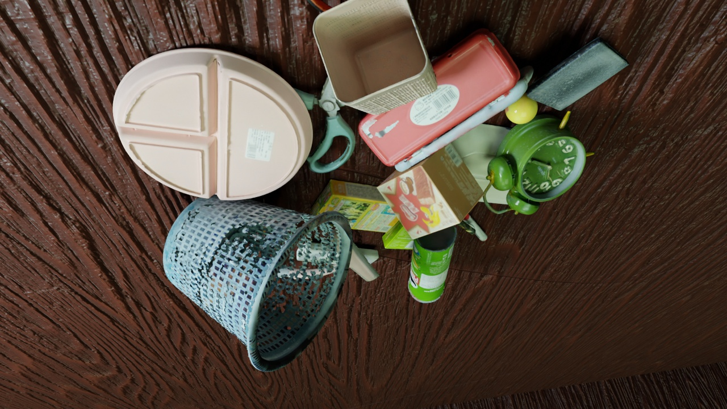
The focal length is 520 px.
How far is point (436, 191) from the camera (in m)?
0.678
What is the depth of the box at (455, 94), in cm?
64.0
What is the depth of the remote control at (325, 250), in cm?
96.1
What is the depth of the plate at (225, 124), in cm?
61.4
